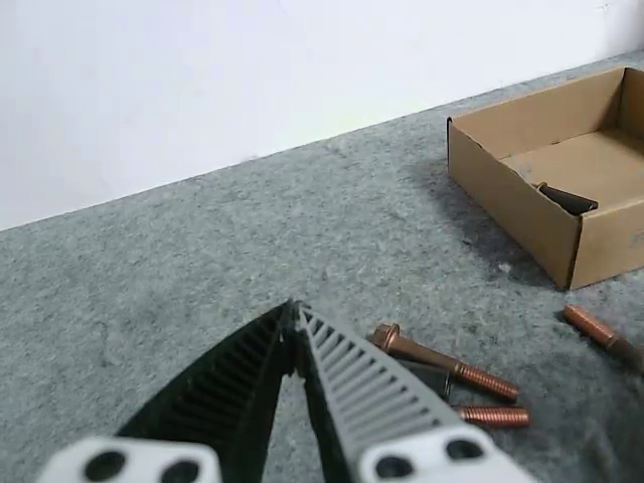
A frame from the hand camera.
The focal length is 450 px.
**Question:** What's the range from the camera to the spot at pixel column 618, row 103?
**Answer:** It's roughly 0.366 meters from the lens.

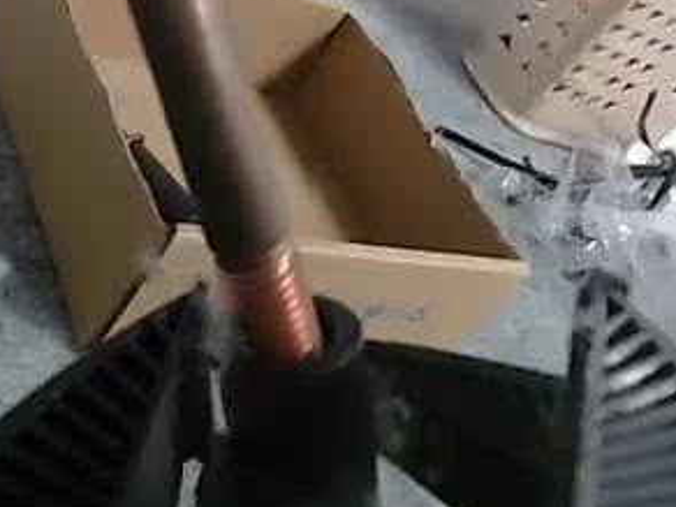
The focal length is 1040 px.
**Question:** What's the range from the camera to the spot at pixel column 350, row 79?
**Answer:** It's roughly 0.434 meters from the lens.

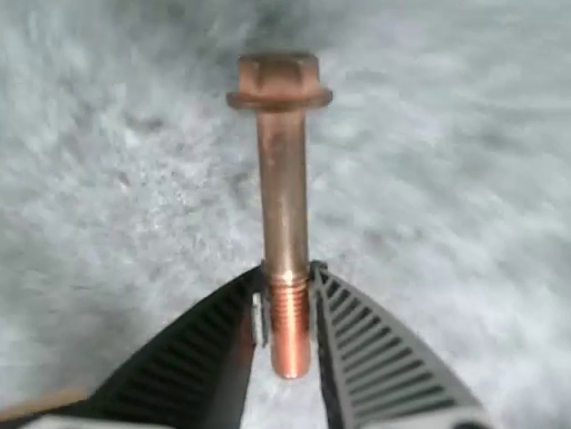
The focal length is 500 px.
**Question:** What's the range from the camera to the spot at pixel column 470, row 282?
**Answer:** It's roughly 0.173 meters from the lens.

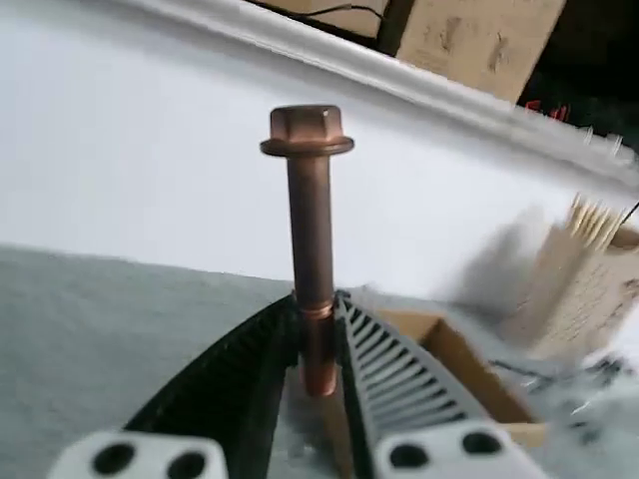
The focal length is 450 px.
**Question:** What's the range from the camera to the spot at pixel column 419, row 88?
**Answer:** It's roughly 0.484 meters from the lens.

